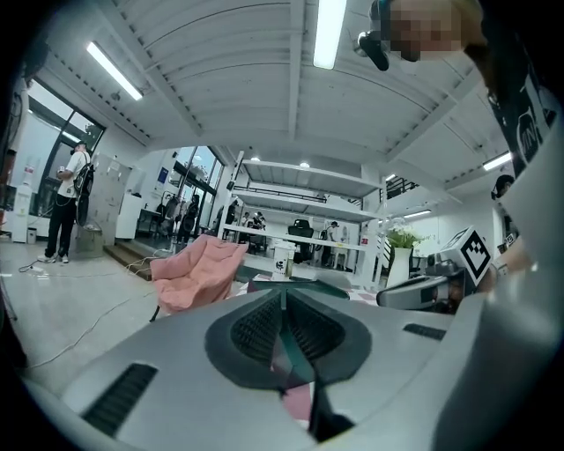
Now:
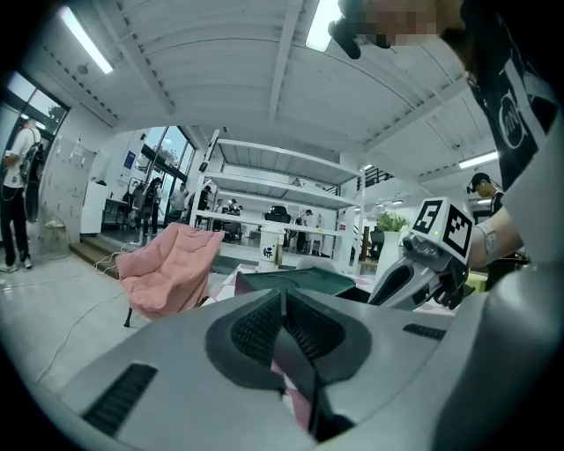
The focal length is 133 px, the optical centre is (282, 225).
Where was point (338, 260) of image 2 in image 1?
[361, 275]
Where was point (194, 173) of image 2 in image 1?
[222, 189]
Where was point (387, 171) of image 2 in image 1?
[411, 179]
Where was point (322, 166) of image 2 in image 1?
[343, 180]
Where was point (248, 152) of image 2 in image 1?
[270, 171]
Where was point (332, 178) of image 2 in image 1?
[354, 191]
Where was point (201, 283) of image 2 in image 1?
[225, 289]
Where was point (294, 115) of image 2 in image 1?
[313, 132]
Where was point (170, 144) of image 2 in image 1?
[200, 160]
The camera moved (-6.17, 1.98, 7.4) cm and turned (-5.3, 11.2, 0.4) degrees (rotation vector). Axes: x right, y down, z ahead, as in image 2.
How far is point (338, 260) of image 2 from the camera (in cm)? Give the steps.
Same point in image 1: (361, 275)
Lens distortion: too large to triangulate
Depth ≈ 203.6 cm
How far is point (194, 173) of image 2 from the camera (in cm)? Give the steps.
Same point in image 1: (222, 189)
Lens distortion: too large to triangulate
Depth ≈ 627.9 cm
